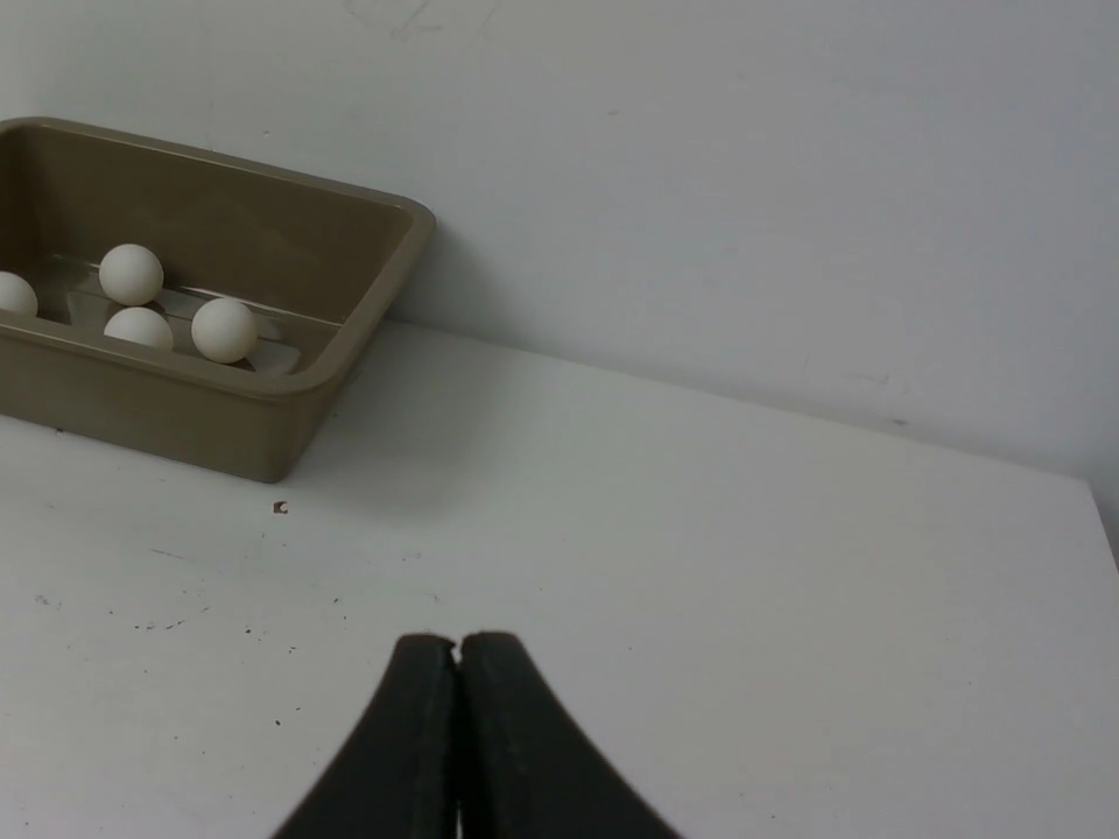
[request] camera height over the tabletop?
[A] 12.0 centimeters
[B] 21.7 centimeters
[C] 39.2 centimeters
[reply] [C]
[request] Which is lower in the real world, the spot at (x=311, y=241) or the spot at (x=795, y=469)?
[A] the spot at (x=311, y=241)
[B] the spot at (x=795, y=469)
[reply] [B]
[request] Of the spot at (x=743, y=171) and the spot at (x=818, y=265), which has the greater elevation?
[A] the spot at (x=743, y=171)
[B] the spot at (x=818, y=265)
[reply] [A]
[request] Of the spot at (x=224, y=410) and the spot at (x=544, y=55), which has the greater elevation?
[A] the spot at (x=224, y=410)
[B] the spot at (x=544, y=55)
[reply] [B]
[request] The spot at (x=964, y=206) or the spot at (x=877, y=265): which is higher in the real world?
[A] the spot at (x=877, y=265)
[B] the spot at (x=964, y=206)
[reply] [B]
